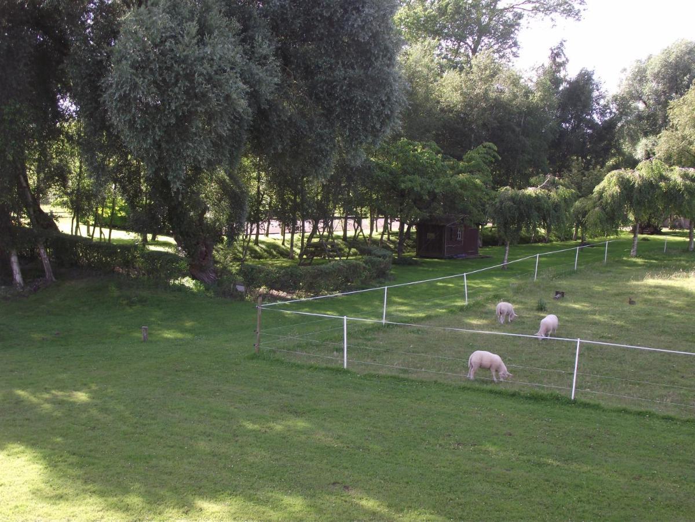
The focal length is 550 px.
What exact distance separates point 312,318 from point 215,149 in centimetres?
642

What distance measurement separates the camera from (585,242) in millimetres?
45188

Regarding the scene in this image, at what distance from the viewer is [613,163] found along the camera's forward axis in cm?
4981

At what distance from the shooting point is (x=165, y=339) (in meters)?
16.7

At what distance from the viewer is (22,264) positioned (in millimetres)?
24094

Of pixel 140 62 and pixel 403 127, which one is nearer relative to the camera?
pixel 140 62

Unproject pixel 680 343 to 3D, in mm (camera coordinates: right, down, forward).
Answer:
(8989, 2226, 14922)

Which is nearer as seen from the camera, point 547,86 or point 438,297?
point 438,297

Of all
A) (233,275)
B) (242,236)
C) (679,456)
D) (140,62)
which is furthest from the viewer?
(242,236)

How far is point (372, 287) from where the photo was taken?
976 inches

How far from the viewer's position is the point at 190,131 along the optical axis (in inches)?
647

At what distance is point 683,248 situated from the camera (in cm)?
3716

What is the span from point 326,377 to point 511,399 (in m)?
3.94

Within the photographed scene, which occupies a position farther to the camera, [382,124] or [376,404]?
[382,124]

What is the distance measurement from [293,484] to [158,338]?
35.6 feet

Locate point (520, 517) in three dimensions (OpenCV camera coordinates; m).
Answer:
(2.04, 3.01, 6.52)

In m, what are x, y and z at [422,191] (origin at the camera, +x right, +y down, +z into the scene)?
(4.24, -3.92, 31.31)

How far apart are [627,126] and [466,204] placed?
95.4 ft

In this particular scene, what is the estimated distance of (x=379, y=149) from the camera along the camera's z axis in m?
32.7

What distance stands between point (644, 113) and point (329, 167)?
142 ft

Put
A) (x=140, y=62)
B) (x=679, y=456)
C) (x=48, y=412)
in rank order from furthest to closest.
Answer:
(x=140, y=62) > (x=48, y=412) > (x=679, y=456)

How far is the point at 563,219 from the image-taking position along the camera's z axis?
106 ft

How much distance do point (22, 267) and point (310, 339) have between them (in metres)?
15.4
